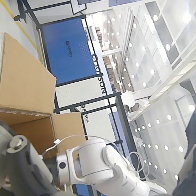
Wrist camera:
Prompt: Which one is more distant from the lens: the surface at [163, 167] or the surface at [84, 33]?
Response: The surface at [163, 167] is further away.

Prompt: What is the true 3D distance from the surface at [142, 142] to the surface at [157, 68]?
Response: About 3.06 meters, straight-line.

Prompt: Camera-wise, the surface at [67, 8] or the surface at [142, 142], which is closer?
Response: The surface at [67, 8] is the nearer one.

